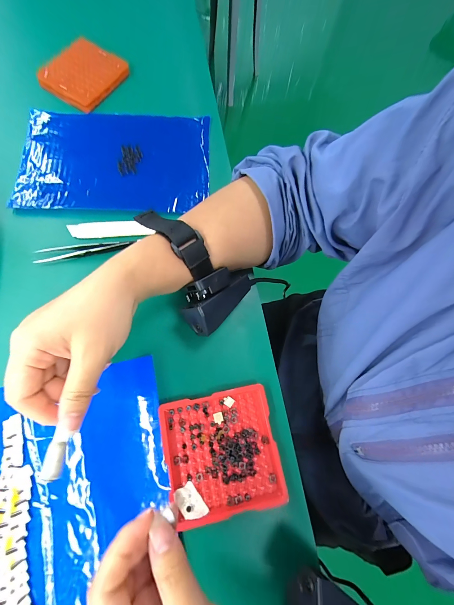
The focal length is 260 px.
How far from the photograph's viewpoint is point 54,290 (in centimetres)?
28.3

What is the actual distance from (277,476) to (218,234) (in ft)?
0.73

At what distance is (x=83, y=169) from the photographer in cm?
31.2

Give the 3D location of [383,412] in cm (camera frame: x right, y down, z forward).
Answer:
(12.9, 9.1, 21.5)

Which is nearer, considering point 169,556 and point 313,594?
point 169,556

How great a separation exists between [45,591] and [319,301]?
41.9 centimetres

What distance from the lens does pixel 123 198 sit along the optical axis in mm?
302

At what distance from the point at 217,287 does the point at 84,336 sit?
0.11 meters

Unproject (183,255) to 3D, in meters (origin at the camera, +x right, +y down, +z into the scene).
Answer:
(-0.037, -0.039, 0.218)

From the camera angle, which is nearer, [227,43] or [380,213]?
[380,213]

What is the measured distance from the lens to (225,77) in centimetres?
141.7

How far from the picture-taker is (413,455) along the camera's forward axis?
199 mm

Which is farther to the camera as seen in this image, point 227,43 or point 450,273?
point 227,43

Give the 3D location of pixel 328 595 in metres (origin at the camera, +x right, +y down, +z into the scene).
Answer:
(0.071, 0.204, 0.182)

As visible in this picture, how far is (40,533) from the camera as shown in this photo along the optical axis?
0.717 ft

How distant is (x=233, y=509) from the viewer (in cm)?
22.2

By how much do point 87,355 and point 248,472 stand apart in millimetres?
173

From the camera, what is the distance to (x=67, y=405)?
0.564 feet

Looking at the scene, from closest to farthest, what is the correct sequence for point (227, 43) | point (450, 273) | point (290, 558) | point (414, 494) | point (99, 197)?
point (450, 273), point (414, 494), point (290, 558), point (99, 197), point (227, 43)

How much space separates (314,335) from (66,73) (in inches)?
19.19

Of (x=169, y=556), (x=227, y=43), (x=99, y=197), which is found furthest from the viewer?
(x=227, y=43)

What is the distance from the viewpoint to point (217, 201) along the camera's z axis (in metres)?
0.25

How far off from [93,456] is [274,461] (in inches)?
6.66
